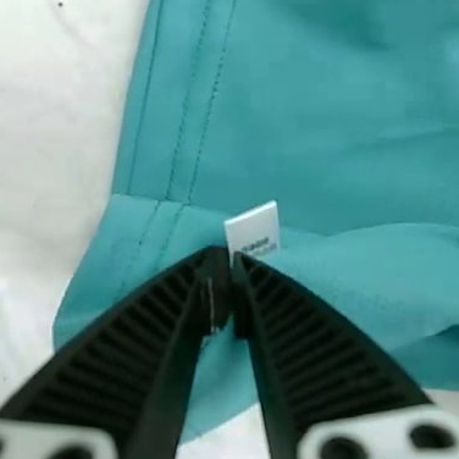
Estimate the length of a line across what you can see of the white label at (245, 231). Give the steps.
Real span ≈ 1.7 cm
Edges: (224, 237), (279, 224)
Apparent span = √((279 - 224)² + (237 - 224)²) = 57 px
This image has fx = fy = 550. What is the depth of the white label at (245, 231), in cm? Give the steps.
Depth = focal length · real span / apparent span = 550 · 1.7 / 57 = 16.4 cm
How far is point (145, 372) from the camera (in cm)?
9.1
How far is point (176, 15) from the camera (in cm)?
15.2
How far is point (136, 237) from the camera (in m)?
0.17
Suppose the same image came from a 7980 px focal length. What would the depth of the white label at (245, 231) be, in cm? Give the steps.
Depth = focal length · real span / apparent span = 7980 · 1.7 / 57 = 238.0 cm
